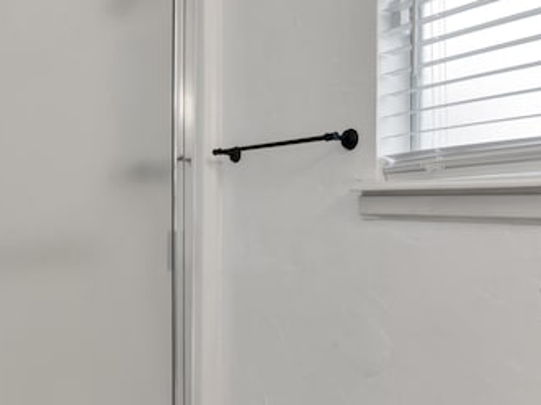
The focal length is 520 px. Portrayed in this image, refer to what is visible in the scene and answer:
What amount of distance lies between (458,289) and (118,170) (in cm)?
84

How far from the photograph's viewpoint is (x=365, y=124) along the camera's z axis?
0.98 metres

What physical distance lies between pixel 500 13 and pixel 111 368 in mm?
1141

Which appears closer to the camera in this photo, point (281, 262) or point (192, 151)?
point (281, 262)

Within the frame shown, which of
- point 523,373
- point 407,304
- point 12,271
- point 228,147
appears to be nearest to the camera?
point 523,373

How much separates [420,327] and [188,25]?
0.98m

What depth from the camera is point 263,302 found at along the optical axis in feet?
4.03

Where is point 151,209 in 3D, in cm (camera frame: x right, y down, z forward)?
(-31, 2, 135)

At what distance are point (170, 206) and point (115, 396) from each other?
491mm

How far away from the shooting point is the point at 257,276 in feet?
4.10

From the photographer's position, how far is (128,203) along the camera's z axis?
4.28 ft

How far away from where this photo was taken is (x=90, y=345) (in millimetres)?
1253

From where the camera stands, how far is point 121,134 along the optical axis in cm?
129

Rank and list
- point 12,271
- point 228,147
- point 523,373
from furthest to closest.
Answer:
point 228,147, point 12,271, point 523,373

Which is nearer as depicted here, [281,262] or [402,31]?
[402,31]

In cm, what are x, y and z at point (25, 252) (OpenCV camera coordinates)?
(-54, 11, 116)

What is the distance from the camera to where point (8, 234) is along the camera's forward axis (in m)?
1.13

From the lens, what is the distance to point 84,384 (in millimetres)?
1248

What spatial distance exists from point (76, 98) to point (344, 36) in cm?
63

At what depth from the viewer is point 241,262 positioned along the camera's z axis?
1303 millimetres

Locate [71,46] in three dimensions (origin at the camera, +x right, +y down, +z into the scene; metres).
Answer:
(-0.45, -0.36, 1.20)

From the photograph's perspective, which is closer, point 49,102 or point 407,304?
point 407,304

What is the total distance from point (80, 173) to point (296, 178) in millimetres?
505
